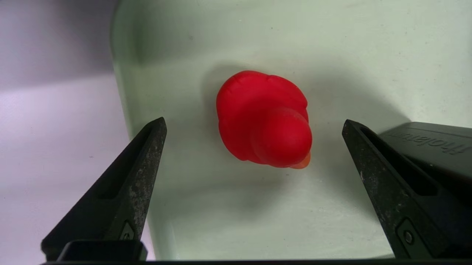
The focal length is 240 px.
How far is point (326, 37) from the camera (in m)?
0.13
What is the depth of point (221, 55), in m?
0.13
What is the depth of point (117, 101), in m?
0.14
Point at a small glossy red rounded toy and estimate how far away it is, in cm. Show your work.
Pixel: (261, 100)
Opposite edges: (218, 116), (308, 121)
Span in pixels = sqrt((308 - 218)^2 + (121 - 116)^2) = 90 px
True span: about 4.3 cm
Depth = focal length * true span / span in pixels = 240 * 4.3 / 90 = 11.5 cm
